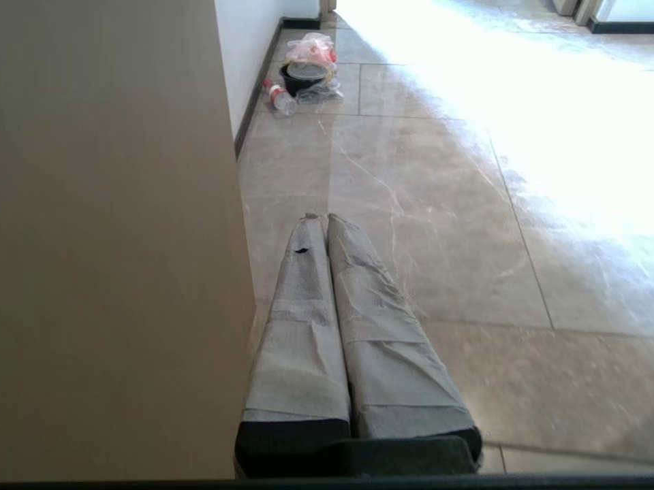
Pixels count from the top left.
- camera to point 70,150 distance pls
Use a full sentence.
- The distance between the camera and point 70,150 comes out to 17.4 centimeters.
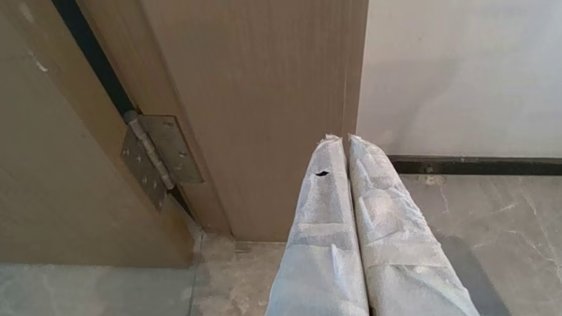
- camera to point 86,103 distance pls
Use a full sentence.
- The distance between the camera and point 86,103 comes out to 44.2 centimeters.
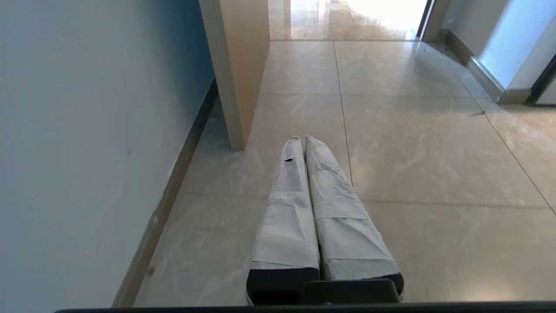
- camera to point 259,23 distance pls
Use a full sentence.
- The distance between the camera and point 259,23 comes out to 137.1 centimeters.
